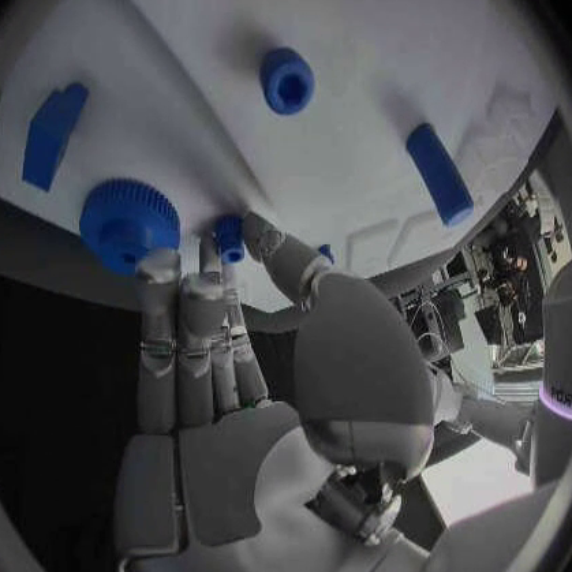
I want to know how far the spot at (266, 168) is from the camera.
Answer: 7.9 centimetres, roughly.
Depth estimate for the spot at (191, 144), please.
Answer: Approximately 6.4 centimetres.
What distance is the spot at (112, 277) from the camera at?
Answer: Its depth is about 12.6 centimetres.
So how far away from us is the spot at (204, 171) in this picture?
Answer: It's about 7.8 centimetres away.
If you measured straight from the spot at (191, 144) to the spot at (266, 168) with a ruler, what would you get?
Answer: Around 3.5 centimetres.
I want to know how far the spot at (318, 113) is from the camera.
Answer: It's 6.0 centimetres away.
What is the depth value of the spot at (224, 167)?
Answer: About 8.0 centimetres from the camera.
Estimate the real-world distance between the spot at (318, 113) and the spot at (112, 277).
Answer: ~19.4 centimetres
